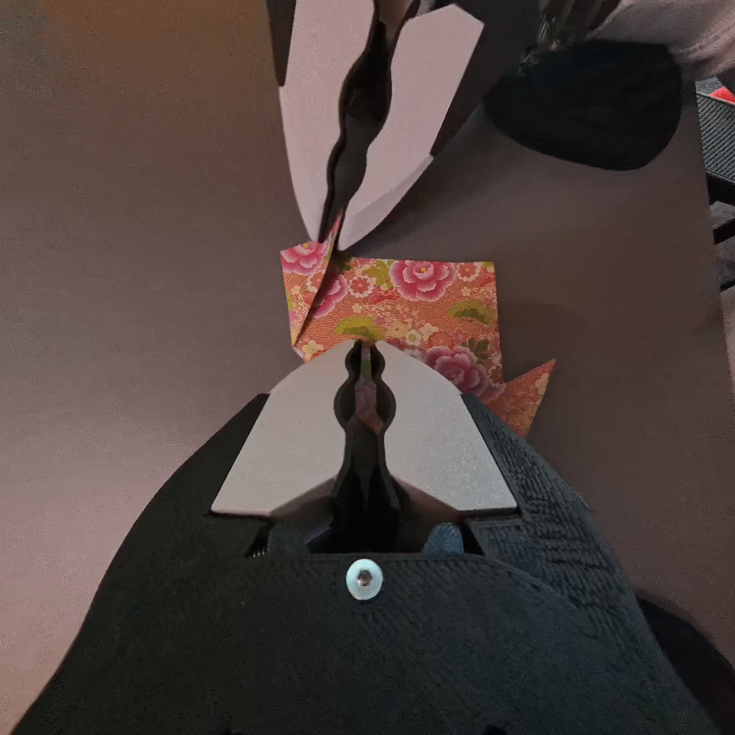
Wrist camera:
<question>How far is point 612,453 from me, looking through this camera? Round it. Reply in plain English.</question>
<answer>15cm.</answer>
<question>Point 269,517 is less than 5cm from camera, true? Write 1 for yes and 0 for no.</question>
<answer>0</answer>
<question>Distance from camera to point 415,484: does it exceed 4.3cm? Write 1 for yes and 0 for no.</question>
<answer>1</answer>
